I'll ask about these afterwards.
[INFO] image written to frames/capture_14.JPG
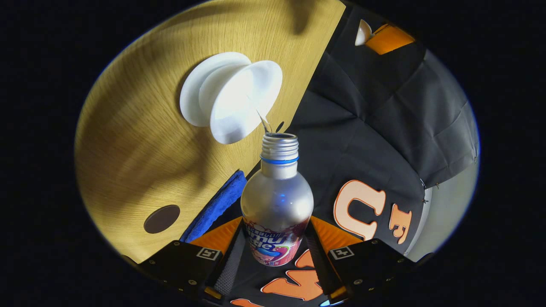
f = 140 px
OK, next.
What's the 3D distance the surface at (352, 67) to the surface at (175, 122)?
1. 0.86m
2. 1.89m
1
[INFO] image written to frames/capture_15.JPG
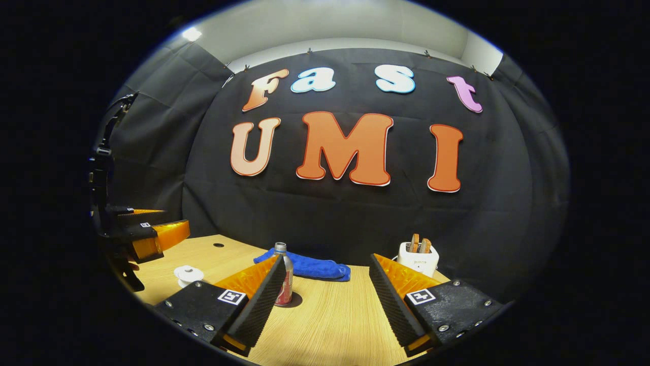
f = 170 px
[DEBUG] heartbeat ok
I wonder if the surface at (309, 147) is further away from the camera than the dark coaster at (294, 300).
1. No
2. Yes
2
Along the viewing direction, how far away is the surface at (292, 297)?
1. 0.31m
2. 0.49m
1
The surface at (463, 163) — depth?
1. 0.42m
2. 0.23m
1
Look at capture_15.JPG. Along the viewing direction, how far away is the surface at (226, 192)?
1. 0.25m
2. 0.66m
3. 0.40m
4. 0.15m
2
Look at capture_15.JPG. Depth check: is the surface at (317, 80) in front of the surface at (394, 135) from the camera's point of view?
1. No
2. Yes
1
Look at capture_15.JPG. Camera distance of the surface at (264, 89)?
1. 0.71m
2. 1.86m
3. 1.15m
1
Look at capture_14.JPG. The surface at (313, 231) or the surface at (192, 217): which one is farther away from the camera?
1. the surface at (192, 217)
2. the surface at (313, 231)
1
